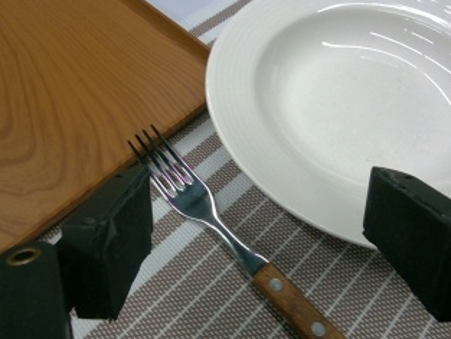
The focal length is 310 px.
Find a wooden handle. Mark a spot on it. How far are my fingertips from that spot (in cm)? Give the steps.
Where the fingertips would meet: pixel (256, 183), depth ≈ 11.2 cm
Wooden handle: pixel (311, 325), depth ≈ 14.6 cm
Forward = object depth - fingertip depth = 14.6 - 11.2 = 3.4 cm
Right of the fingertips ≈ 2.9 cm
Down from the fingertips ≈ 6.8 cm
Total distance = √(forward² + right² + down²) = √(3.4² + 2.9² + 6.8²) = 8.1 cm
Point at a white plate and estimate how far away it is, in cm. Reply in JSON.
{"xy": [362, 81], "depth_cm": 22.1}
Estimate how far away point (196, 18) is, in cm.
26.8
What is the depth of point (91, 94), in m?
0.222
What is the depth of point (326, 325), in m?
0.146
